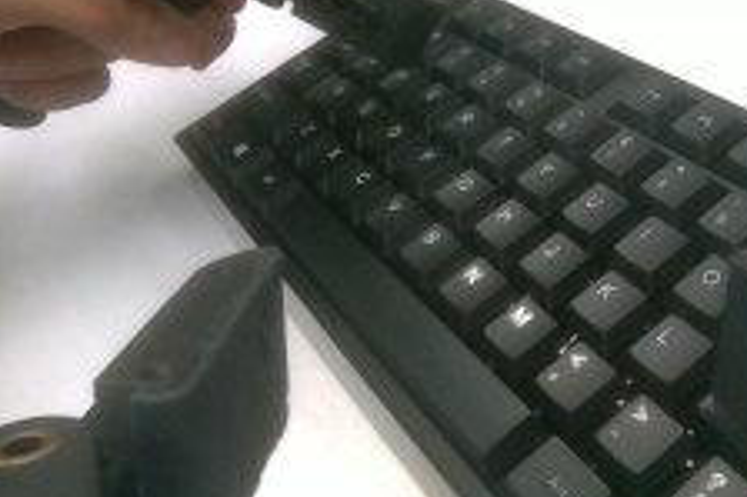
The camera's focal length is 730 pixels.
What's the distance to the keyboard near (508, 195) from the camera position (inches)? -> Somewhere near 8.2 in.
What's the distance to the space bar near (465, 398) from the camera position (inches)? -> Somewhere near 6.5 in.
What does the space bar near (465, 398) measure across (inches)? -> My estimate is 0.7 in.
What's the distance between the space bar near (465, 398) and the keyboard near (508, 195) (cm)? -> They're about 6.7 cm apart.
